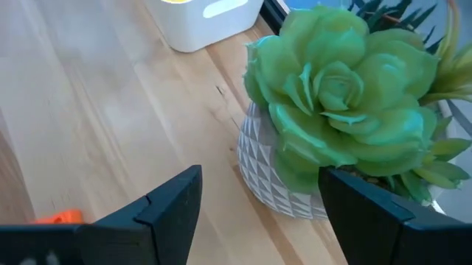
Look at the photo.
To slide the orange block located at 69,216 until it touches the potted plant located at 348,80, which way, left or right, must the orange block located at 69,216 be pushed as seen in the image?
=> Right
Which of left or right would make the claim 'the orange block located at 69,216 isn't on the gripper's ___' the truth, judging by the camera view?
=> Right
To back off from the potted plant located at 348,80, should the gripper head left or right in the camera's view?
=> Left
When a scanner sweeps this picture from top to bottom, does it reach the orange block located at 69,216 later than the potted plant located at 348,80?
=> Yes
